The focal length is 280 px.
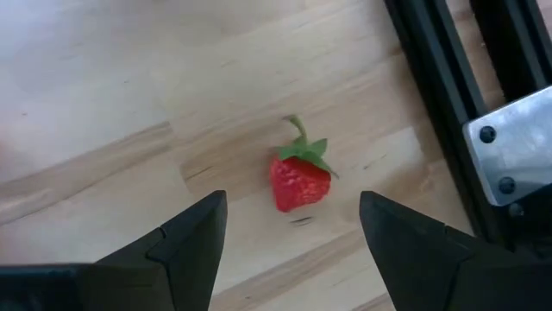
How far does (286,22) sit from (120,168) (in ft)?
0.41

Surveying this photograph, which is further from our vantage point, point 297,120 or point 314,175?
point 297,120

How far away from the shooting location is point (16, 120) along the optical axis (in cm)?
14.8

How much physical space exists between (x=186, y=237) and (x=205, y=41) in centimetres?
12.5

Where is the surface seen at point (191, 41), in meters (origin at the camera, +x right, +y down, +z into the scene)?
(-0.047, -0.064, 0.159)

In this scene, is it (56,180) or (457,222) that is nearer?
(56,180)

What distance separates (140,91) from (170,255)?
4.84 inches

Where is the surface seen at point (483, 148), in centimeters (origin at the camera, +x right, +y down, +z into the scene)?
(11.4, -0.4, 15.2)

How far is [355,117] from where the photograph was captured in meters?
0.17

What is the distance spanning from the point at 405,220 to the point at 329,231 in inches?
3.60

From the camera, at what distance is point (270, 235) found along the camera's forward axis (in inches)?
6.41

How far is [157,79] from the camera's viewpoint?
156 millimetres

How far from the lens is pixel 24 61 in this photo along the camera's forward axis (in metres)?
0.15

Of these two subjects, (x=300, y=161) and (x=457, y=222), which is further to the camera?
(x=457, y=222)

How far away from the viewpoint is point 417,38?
6.27 inches

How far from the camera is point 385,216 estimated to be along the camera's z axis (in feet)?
0.29

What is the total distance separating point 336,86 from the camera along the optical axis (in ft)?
0.55

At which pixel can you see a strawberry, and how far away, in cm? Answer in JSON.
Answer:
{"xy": [300, 180], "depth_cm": 14.3}
